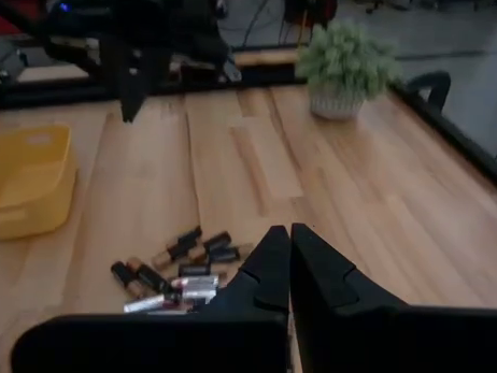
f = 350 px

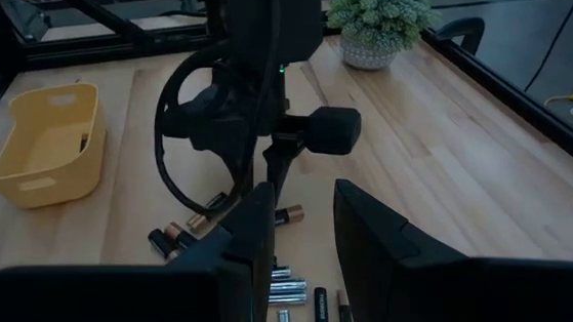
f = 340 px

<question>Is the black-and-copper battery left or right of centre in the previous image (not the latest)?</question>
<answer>left</answer>
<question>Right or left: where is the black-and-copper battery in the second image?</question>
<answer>left</answer>
